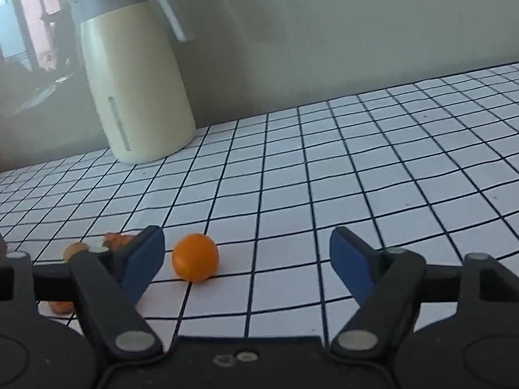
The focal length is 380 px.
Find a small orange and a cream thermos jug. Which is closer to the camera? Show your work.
Small orange: pixel (196, 258), depth: about 25.6 cm
Cream thermos jug: pixel (134, 77), depth: about 48.4 cm
Compare the depths: 25.6 < 48.4
Closer to the camera: small orange
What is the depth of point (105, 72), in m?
0.481
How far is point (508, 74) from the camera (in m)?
0.486
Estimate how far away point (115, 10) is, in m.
0.460
